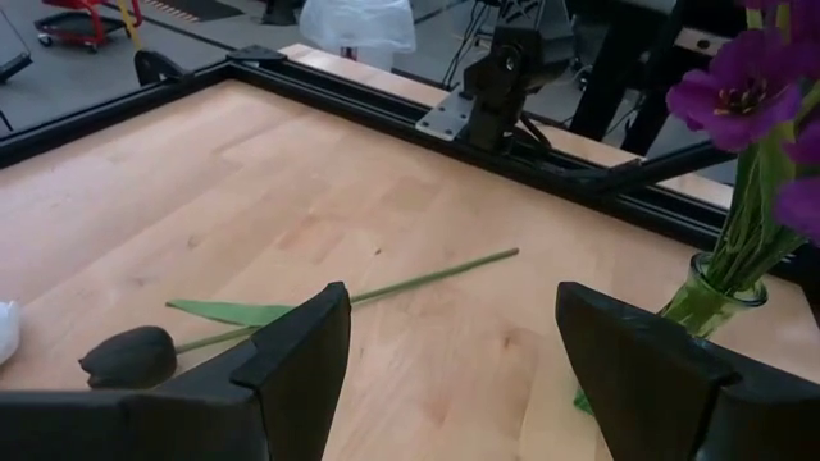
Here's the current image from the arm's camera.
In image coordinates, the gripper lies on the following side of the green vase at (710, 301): left.
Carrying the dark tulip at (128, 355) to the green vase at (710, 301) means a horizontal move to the right in the frame.
